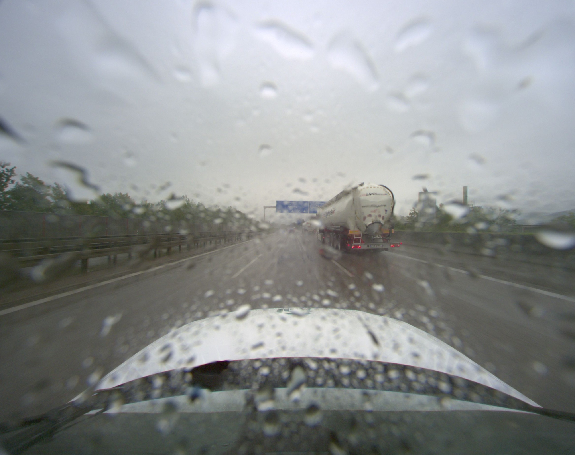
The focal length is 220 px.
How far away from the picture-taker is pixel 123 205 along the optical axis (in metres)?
37.0

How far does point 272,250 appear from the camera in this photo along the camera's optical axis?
65692mm

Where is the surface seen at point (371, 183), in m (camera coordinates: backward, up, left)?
(-9.84, 1.93, -3.63)

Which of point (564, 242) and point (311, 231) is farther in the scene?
point (311, 231)

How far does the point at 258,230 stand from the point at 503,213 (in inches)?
2160

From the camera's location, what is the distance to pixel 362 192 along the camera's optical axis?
32.3ft

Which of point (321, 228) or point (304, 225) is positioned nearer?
point (321, 228)

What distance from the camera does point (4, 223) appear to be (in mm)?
20936

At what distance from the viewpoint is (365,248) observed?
972cm

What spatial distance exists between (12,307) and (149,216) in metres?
47.8

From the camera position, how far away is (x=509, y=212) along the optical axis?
17.7 m

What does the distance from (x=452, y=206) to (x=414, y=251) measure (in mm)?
22952

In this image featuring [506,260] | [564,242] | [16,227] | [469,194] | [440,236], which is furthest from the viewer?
[469,194]

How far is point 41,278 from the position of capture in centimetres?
687

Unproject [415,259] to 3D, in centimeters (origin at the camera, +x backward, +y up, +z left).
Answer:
(-988, -149, -571)

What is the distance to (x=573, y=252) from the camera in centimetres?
751

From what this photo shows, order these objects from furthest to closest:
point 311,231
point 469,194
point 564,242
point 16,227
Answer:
1. point 469,194
2. point 311,231
3. point 16,227
4. point 564,242

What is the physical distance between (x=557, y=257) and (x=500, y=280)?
14.7 ft

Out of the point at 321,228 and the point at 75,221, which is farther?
the point at 75,221

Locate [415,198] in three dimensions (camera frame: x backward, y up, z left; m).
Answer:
(-9.51, 1.23, -5.48)

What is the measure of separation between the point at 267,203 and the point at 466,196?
65.5 metres

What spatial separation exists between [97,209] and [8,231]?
13.3 meters

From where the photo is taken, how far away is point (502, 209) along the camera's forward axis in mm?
17288
